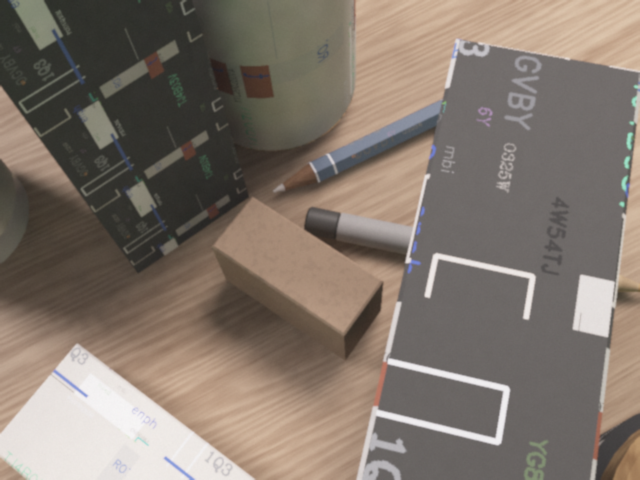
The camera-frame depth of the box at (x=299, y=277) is 12 inches.
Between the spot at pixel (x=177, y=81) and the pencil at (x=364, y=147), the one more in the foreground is the spot at pixel (x=177, y=81).
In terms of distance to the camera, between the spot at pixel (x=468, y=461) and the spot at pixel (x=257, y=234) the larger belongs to the spot at pixel (x=257, y=234).
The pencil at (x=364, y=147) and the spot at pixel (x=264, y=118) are 2 inches apart.
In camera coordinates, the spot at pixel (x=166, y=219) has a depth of 12 inches.
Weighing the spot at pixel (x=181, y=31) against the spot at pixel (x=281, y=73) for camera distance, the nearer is the spot at pixel (x=181, y=31).
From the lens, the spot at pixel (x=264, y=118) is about 13 inches away.
